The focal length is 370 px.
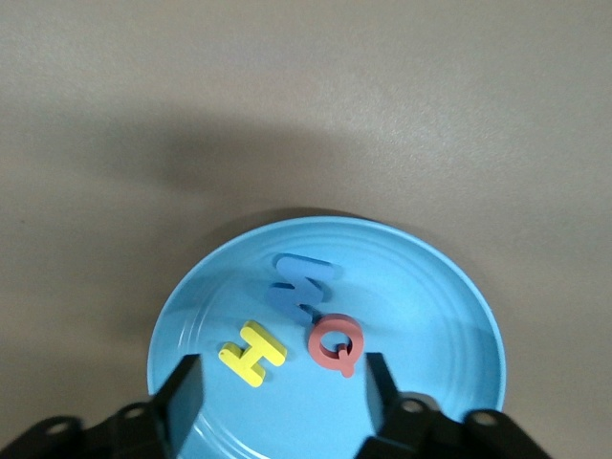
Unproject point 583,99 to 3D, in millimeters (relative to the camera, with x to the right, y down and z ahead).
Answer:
(144, -68, 191)

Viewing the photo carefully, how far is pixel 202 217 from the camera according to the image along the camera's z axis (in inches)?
8.20

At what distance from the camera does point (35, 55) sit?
19.1 centimetres

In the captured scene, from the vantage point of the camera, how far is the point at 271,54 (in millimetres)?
189

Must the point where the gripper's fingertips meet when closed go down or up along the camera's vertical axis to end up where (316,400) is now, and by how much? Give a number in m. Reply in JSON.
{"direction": "down", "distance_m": 0.044}

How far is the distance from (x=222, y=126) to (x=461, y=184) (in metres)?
0.13

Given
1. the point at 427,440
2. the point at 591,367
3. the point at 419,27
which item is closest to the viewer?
the point at 427,440

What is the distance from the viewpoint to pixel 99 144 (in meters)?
0.20

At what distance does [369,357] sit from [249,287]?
3.42 inches

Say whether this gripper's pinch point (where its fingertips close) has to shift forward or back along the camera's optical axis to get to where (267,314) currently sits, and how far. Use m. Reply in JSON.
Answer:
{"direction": "forward", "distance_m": 0.051}

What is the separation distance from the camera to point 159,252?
214 millimetres

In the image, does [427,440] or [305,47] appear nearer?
[427,440]

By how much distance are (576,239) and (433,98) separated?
0.12 meters

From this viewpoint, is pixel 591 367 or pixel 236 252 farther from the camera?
pixel 591 367

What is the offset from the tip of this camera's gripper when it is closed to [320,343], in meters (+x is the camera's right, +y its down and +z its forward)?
(0.018, 0.006, 0.052)

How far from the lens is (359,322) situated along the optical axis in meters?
0.21

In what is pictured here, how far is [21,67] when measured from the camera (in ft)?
0.63

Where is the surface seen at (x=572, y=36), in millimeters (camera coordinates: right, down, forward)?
(133, -98, 184)

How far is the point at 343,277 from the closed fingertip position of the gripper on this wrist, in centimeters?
6.4

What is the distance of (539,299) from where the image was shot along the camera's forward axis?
21.6 cm

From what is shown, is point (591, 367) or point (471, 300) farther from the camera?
point (591, 367)

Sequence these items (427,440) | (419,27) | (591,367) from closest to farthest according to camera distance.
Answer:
1. (427,440)
2. (419,27)
3. (591,367)

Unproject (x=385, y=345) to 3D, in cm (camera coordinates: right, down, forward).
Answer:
(4.6, 6.8, 21.7)

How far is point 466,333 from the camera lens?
20.6 centimetres

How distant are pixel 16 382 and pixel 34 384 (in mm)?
12

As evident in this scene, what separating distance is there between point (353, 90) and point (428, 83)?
0.128 feet

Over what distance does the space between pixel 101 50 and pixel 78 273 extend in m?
0.13
